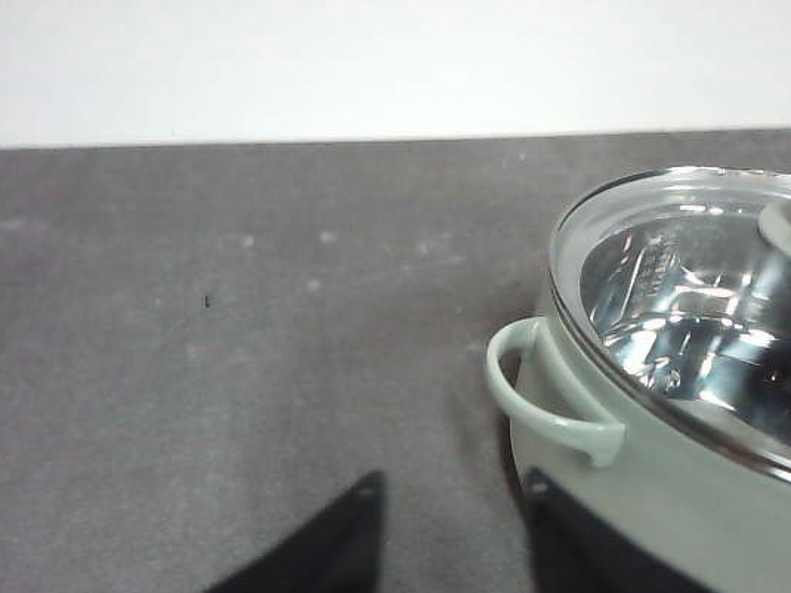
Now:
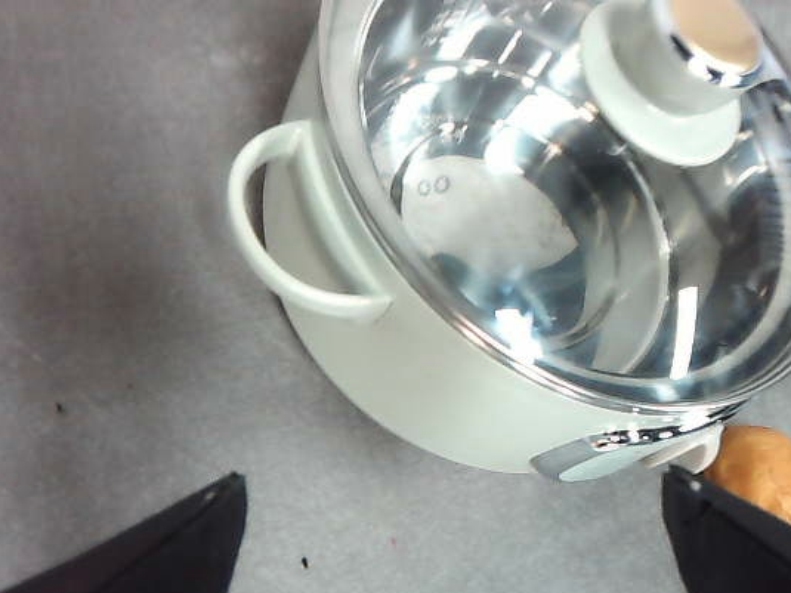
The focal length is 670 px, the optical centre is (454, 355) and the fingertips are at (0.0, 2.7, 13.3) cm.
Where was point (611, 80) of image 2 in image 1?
out of view
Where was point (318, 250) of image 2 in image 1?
[556, 410]
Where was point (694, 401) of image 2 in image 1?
out of view
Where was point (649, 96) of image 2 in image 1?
out of view
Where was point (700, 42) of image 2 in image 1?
out of view
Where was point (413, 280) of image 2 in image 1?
[647, 402]
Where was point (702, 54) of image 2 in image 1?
out of view
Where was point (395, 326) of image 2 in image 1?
[633, 460]
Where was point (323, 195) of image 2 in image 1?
[558, 361]
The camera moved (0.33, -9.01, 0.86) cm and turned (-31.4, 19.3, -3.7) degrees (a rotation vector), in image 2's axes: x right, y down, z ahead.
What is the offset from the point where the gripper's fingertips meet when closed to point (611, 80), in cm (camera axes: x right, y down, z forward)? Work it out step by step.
Match in image 1: out of view, so can't triangulate
Depth by eye: about 22.8 cm
Right of the camera = (x - centre x) * depth / focal length = (611 - 454) * 22.8 / 670 = 5.3 cm
Down from the camera = (y - centre y) * depth / focal length = (80 - 355) * 22.8 / 670 = -9.4 cm
Offset = (right, down, depth) - fingertips = (5.3, -9.4, 22.8) - (0.0, 2.7, 13.3) = (5.3, -12.1, 9.5) cm
Between the fingers? no
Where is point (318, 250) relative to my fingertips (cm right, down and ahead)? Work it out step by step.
Match in image 1: (556, 410)
Lens distortion: small
With the camera's turn undone = (556, 410) rotated by (31.4, -19.3, 3.7) degrees = (330, 13)
Disparity in y = 13 - 250 = -237 px
Pixels from centre = 13 - 355 = -342 px
Depth = (focal length * move down - pixels from centre * move ahead) / disparity = (670 * (-9.01) - (-342) * 0.86) / (-237) = (-6036.7 - (-294.12)) / (-237) = -5742.58 / (-237) = 24.2 cm
Right of the camera = (x - centre x) * depth / focal length = (318 - 454) * 24.2 / 670 = -4.9 cm
Down from the camera = (y - centre y) * depth / focal length = (250 - 355) * 24.2 / 670 = -3.8 cm
Offset = (right, down, depth) - fingertips = (-4.9, -3.8, 24.2) - (0.0, 2.7, 13.3) = (-4.9, -6.5, 10.9) cm
Between the fingers? no
